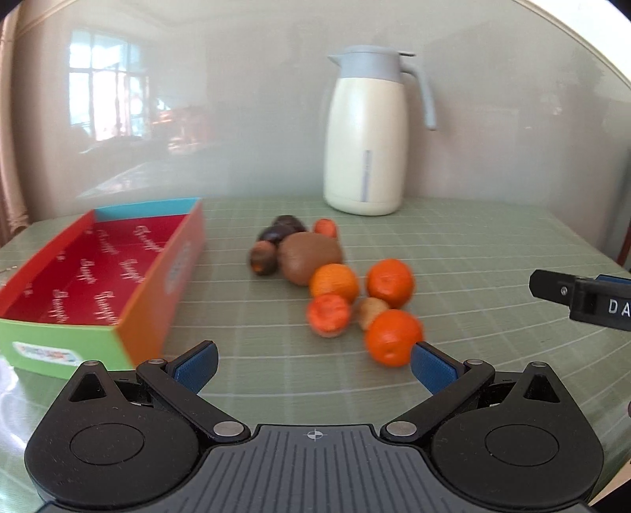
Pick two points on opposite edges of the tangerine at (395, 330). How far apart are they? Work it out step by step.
Real size ≈ 3.8 cm
Edges: (377, 362), (407, 312)
Size in pixels = √((407 - 377)² + (362 - 312)²) = 58 px
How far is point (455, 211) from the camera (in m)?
0.471
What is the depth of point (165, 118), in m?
0.441
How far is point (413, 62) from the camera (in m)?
0.420
